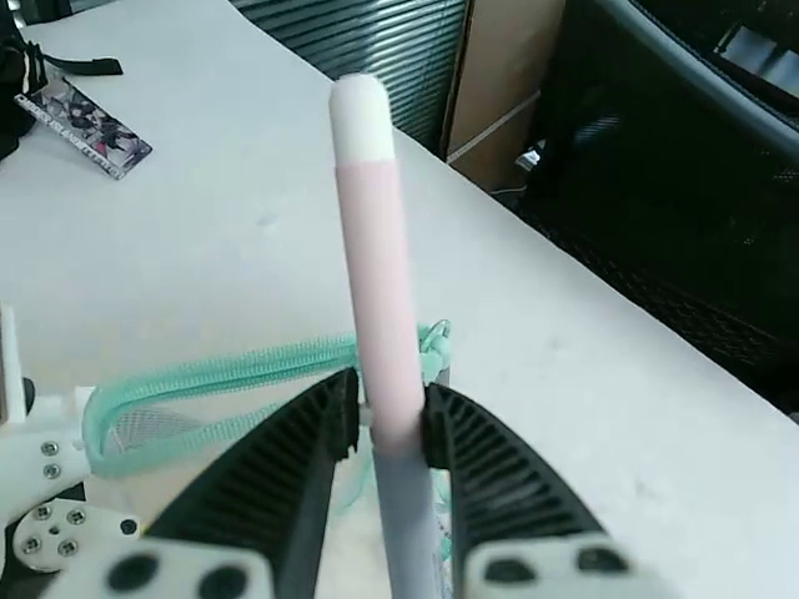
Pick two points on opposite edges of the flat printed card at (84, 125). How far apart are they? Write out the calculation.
True span ~ 10.9 cm
Edge pixels: (42, 90), (134, 166)
Apparent span = sqrt((134 - 42)**2 + (166 - 90)**2) = 119 px
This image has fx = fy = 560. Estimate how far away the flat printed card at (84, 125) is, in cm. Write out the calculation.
Distance from the camera = focal length * true span / apparent span = 560 * 10.9 / 119 = 51.3 cm
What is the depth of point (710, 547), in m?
0.41
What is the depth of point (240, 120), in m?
0.60
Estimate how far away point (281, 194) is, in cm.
54.1
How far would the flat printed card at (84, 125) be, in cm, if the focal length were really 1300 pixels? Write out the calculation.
Distance from the camera = focal length * true span / apparent span = 1300 * 10.9 / 119 = 119.1 cm
